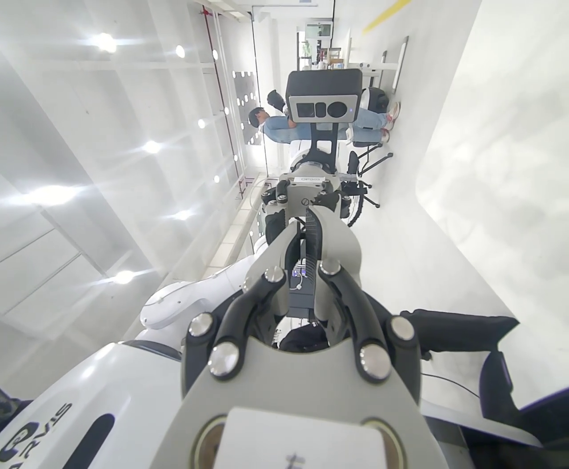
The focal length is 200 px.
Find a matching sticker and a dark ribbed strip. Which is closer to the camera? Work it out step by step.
Matching sticker: pixel (306, 443), depth: about 4.3 cm
Dark ribbed strip: pixel (312, 248), depth: about 11.7 cm
Depths: 4.3 < 11.7
Answer: matching sticker
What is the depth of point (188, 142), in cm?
485.3
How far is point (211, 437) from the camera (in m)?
0.045
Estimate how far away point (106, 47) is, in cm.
322.2
